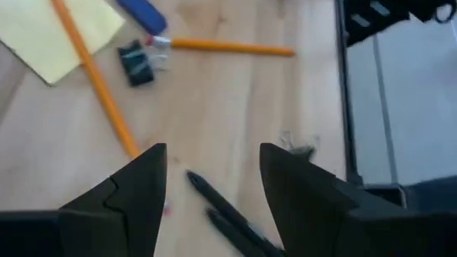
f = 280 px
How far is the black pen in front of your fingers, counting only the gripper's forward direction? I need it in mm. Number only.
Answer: 73
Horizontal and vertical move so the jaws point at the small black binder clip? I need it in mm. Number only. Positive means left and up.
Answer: (+50, +15)
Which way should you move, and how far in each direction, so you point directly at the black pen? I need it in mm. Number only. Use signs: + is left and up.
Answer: (-17, -89)
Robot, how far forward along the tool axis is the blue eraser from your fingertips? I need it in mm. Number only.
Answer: 149
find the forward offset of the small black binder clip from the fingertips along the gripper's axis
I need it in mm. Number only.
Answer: 111
